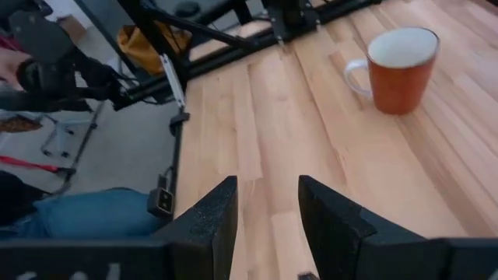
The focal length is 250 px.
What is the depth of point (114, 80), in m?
0.79
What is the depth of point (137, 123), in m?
2.20
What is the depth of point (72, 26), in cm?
429.1
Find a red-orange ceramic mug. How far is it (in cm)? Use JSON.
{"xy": [398, 63], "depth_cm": 36.4}
